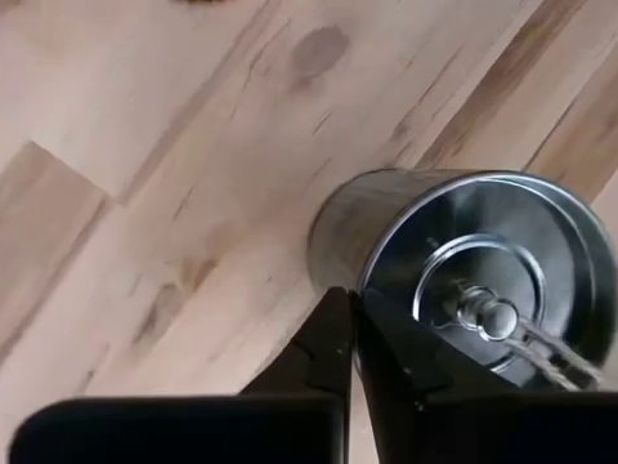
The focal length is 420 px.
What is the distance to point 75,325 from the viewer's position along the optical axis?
0.583ft

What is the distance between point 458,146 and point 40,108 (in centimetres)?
17.3

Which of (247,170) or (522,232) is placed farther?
(247,170)

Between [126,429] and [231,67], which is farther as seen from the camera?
[231,67]

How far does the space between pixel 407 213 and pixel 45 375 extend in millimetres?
171

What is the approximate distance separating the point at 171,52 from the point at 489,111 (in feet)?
0.454

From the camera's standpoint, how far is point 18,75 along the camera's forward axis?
157mm

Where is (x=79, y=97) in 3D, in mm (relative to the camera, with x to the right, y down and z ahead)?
(-88, -52, 161)

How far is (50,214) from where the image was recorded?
168 mm

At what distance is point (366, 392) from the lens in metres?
0.090

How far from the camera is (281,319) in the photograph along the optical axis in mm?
191

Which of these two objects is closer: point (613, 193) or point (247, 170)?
point (247, 170)

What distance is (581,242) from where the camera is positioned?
0.382 ft

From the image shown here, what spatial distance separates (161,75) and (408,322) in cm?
13.7

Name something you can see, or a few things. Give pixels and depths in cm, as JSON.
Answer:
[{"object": "squat silvery holder", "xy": [466, 277], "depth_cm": 11.0}]

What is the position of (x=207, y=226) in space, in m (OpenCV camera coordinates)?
(-0.043, -0.002, 0.178)

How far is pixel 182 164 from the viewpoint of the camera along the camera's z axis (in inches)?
6.75

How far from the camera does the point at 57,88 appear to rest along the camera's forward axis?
159 millimetres
